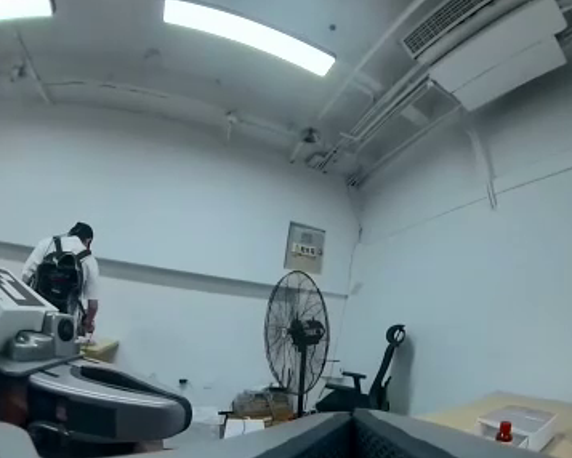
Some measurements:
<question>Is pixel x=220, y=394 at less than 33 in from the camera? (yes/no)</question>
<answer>No.</answer>
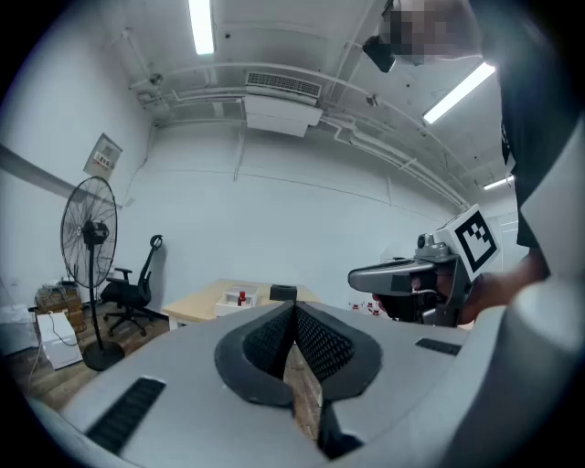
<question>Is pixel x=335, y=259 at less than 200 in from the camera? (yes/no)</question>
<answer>Yes.</answer>
